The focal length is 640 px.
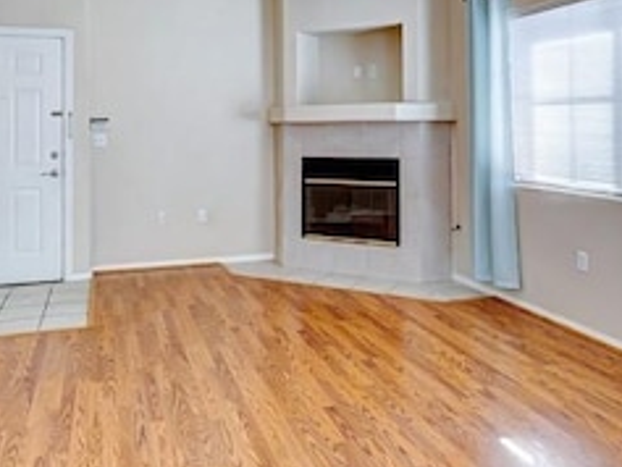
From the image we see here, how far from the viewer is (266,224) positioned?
574 cm

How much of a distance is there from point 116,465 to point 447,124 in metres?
3.46

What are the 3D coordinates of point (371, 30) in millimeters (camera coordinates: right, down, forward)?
(493, -1754, 5237)

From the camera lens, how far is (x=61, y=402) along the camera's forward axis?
2.86 m

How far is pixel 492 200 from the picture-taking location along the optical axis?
171 inches

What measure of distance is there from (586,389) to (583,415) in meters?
0.29

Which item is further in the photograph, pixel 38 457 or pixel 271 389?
pixel 271 389

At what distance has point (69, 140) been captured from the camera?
478cm

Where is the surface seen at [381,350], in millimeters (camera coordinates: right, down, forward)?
(356, 579, 3569)

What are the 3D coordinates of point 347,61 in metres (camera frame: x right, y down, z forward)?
(0.30, -1.54, 5.45)

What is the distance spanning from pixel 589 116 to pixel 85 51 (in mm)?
3602

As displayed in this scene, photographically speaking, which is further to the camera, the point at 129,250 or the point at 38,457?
the point at 129,250

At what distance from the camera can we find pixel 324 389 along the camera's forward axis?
10.0 ft

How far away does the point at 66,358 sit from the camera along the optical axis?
338cm

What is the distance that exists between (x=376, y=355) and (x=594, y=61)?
1998mm

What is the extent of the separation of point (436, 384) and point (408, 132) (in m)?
2.26

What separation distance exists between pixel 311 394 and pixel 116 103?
3.22 metres

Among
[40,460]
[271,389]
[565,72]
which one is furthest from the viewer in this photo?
[565,72]

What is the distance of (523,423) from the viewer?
276cm

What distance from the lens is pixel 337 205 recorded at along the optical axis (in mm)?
5328

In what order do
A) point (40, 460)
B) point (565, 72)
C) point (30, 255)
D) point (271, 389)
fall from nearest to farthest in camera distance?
point (40, 460) < point (271, 389) < point (565, 72) < point (30, 255)

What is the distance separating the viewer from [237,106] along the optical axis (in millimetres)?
5504
